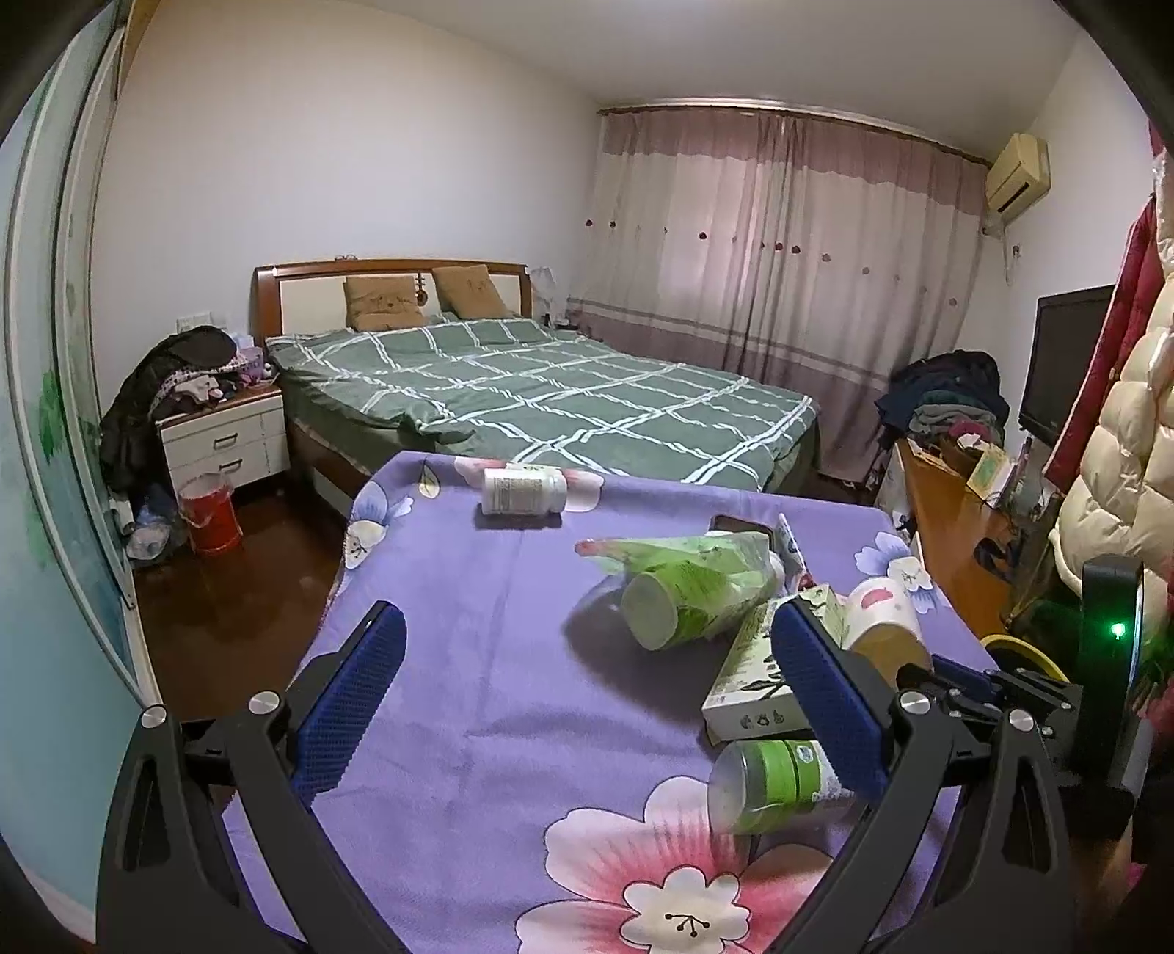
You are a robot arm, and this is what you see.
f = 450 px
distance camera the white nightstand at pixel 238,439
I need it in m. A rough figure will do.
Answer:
About 1.46 metres.
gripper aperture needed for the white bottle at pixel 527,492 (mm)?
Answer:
About 47 millimetres.
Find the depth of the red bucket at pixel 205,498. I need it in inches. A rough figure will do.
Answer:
About 48 inches.
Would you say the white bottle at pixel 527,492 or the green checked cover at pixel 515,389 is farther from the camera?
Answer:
The green checked cover.
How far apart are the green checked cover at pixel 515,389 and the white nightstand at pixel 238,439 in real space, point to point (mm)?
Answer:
About 1192 millimetres.
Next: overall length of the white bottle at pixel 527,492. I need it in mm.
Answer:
About 86 millimetres.
